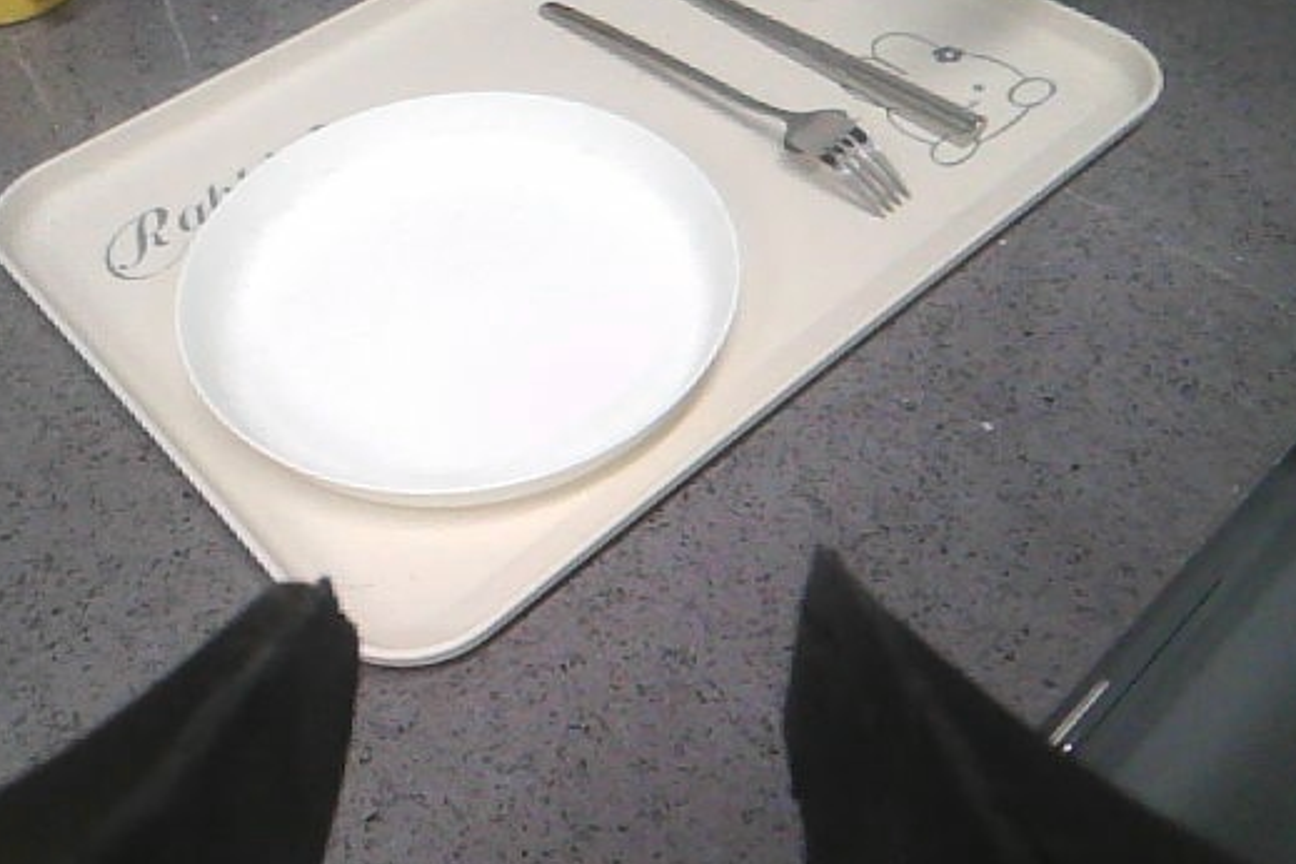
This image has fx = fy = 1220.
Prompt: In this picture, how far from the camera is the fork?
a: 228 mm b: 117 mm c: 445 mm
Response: c

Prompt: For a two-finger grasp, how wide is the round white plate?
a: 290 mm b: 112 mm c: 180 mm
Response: c

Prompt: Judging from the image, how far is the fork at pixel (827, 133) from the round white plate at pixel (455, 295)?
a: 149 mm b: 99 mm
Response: a

